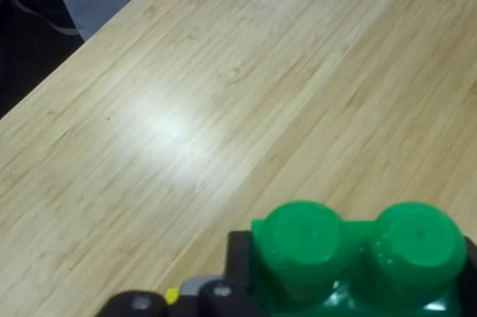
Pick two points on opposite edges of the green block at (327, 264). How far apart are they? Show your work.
Real size ≈ 5.6 cm
Opposite edges: (255, 263), (462, 267)
Apparent size = √((462 − 255)² + (267 − 263)²) = 207 px
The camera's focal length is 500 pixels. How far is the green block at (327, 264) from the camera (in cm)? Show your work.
Distance = focal length × real size ÷ apparent size = 500 × 5.6 ÷ 207 = 13.5 cm
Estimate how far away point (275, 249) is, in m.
0.13
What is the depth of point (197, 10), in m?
0.34
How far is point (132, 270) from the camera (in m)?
0.26
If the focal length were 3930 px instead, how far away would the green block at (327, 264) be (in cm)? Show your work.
Distance = focal length × real size ÷ apparent size = 3930 × 5.6 ÷ 207 = 106.3 cm
